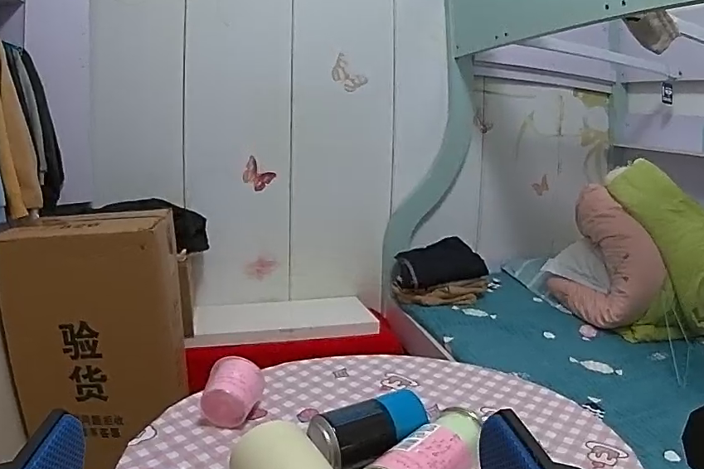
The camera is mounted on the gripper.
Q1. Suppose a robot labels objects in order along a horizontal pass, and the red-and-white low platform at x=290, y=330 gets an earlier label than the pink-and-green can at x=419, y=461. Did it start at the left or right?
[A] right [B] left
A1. B

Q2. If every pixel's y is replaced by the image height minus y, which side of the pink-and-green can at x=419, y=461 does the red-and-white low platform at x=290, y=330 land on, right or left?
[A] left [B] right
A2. A

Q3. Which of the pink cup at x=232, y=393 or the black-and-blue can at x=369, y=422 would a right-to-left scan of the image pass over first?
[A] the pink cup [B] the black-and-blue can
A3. B

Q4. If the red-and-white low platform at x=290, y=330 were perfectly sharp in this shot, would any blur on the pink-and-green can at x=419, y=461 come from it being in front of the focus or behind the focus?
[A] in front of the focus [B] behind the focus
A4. A

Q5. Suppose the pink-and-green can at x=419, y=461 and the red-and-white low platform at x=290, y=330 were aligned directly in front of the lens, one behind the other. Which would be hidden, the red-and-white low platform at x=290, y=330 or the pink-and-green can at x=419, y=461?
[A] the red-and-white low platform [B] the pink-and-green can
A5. A

